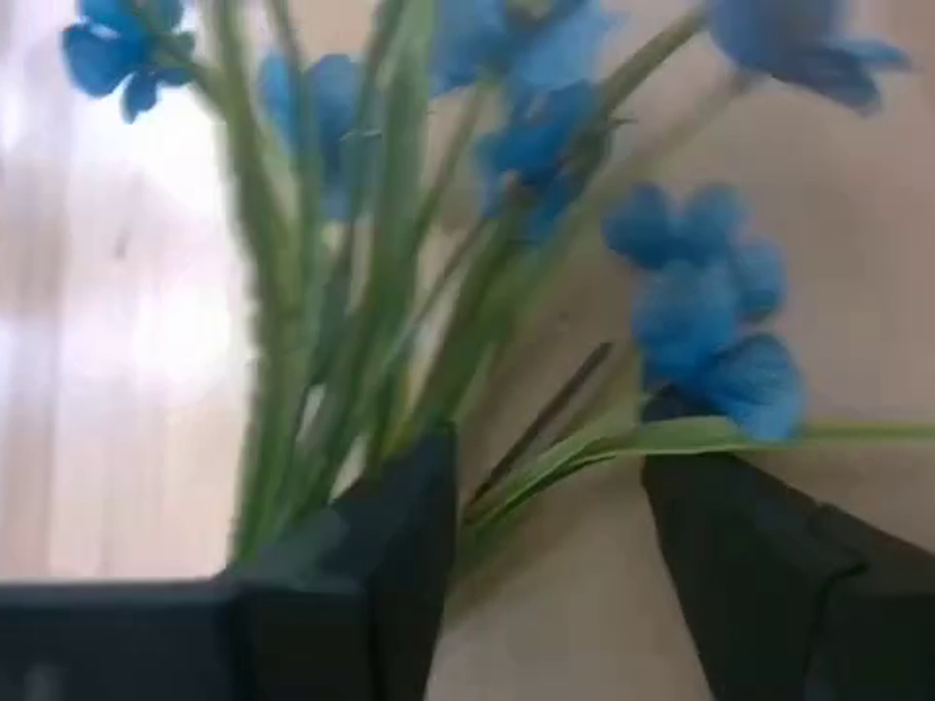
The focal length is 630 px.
Prompt: From the camera's view, which side of the blue bloom at pixel <776, 36> faces away from the bouquet at pixel <339, 195>, right or left, so a sideways reach there won't hit the bouquet at pixel <339, 195>?
Response: Right

Prompt: With y measured upward from the image's bottom edge, is the y of the blue bloom at pixel <776, 36> greater than the y of the bouquet at pixel <339, 195>?
Response: Yes

Prompt: From the camera's viewpoint, should the bouquet at pixel <339, 195> be moved right or left to close the sideways gap to the blue bloom at pixel <776, 36>?
Response: Right

